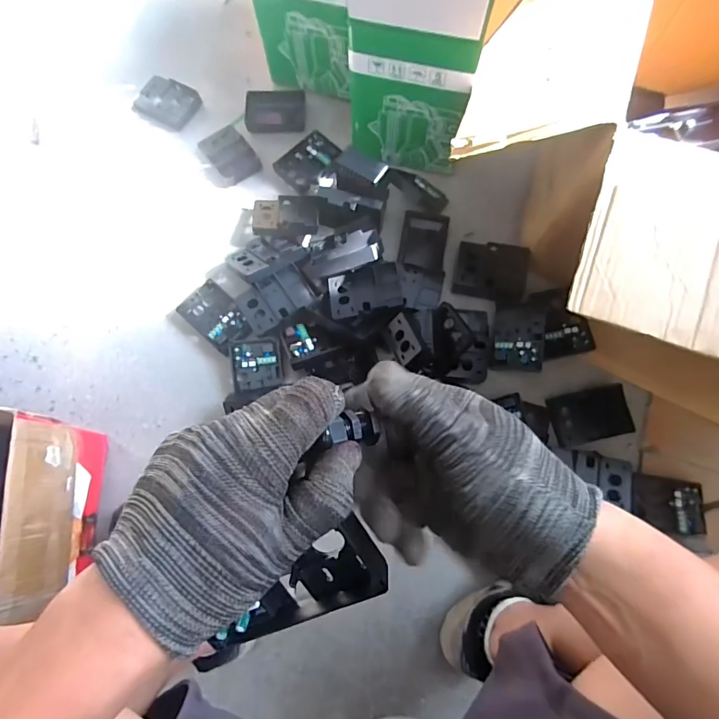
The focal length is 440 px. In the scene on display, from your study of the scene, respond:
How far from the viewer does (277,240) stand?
2.724ft

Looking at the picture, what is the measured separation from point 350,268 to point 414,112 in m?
0.29

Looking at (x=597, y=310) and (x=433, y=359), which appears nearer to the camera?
(x=597, y=310)

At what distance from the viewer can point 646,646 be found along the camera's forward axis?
0.21 meters

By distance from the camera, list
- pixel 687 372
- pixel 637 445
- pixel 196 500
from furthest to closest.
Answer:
pixel 687 372
pixel 637 445
pixel 196 500

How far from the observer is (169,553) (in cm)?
18.8

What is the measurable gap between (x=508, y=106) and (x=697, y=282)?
1.136 ft

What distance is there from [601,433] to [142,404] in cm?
79.7

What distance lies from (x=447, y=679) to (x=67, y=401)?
0.77 meters

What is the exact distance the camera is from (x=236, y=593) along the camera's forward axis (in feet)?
0.64

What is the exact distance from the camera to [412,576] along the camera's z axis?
2.274 feet

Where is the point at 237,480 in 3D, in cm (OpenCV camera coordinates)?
(-5.3, 5.2, 19.1)

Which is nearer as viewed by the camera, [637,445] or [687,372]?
[637,445]

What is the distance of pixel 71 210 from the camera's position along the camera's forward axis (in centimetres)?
87.4

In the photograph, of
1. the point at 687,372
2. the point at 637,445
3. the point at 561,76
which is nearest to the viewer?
the point at 561,76

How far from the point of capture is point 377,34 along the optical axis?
0.65 meters

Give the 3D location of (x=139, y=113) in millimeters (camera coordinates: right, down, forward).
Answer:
(-449, -502, 894)

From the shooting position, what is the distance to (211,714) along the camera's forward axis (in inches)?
15.10

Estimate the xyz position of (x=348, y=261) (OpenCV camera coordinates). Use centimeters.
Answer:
(-1.9, -16.6, 74.5)

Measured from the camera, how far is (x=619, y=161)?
491 millimetres

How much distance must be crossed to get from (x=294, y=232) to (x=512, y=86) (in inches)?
16.35

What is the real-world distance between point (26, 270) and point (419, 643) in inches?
38.02

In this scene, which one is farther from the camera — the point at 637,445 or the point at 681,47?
the point at 681,47
